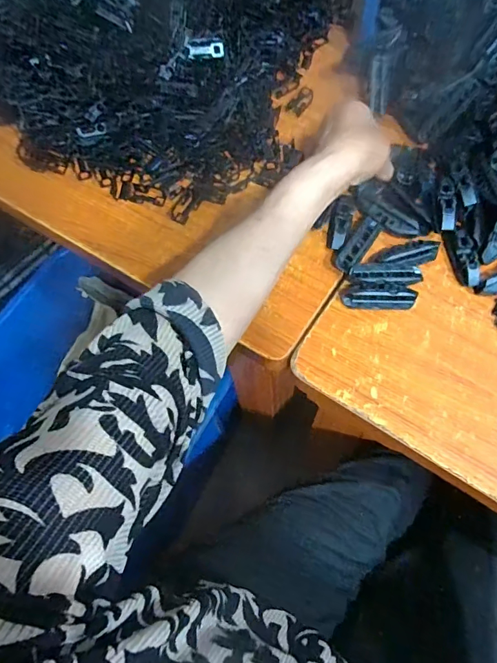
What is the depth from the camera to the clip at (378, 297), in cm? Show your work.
Edges: (339, 297), (416, 299)
Real span across the view ≈ 7.5 cm
Span in pixels = sqrt((416 - 339)^2 + (299 - 297)^2) = 77 px
Focal length ≈ 440 px
Depth = focal length * real span / span in pixels = 440 * 7.5 / 77 = 42.9 cm
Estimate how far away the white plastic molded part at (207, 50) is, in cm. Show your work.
Edges: (186, 49), (224, 48)
Real span across the view ≈ 4.4 cm
Span in pixels = sqrt((224 - 186)^2 + (49 - 48)^2) = 38 px
Depth = focal length * real span / span in pixels = 440 * 4.4 / 38 = 50.9 cm
